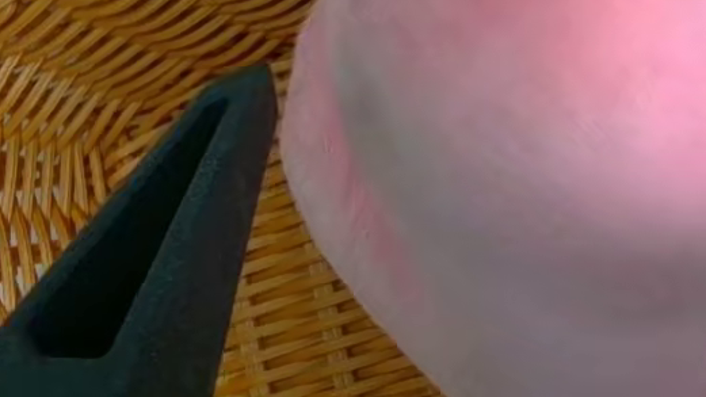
point (64, 61) distance from lens:
9.3 inches
camera-to-point (30, 358) distance:
3.1 inches
point (308, 329) camera distance:
9.4 inches
point (107, 53) depth estimate:
9.3 inches
